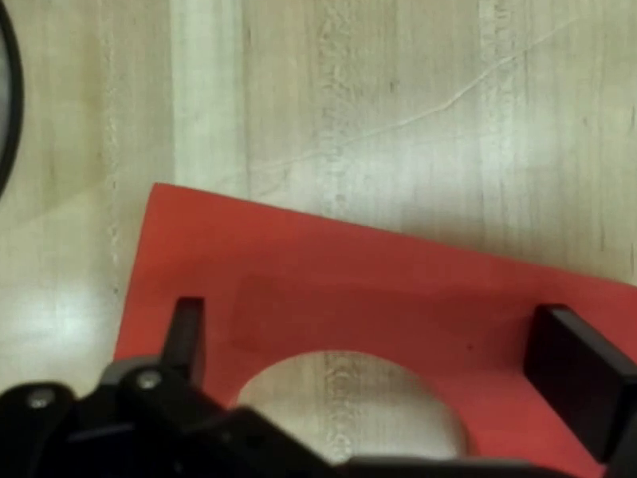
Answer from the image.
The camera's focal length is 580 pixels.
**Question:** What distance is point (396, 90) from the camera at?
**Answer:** 203 mm

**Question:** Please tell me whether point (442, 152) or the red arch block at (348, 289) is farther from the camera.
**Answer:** point (442, 152)

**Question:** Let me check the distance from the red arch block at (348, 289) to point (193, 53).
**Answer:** 105 mm

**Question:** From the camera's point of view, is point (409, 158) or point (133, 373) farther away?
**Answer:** point (409, 158)

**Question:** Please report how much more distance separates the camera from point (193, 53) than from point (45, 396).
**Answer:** 111 mm

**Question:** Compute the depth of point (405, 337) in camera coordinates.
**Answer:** 172 mm

